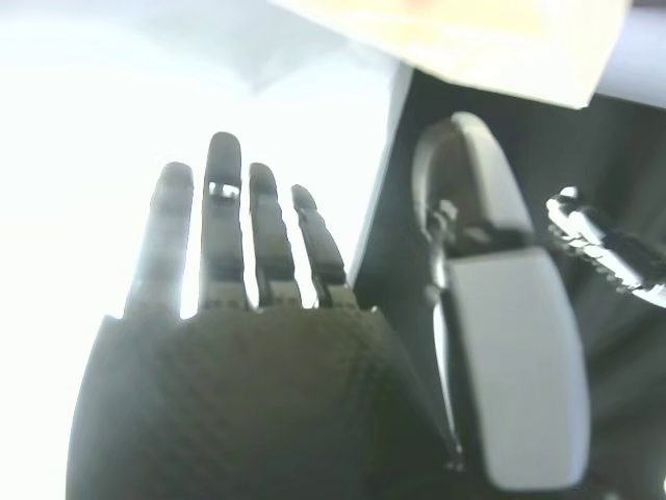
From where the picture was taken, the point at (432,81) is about 24 inches away.
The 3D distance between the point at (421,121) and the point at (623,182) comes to 16 inches.
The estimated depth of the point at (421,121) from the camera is 25 inches.
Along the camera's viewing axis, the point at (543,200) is 25 inches out.
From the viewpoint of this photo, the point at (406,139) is 25 inches away.
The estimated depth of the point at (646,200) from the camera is 24 inches.
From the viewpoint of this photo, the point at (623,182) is 24 inches away.
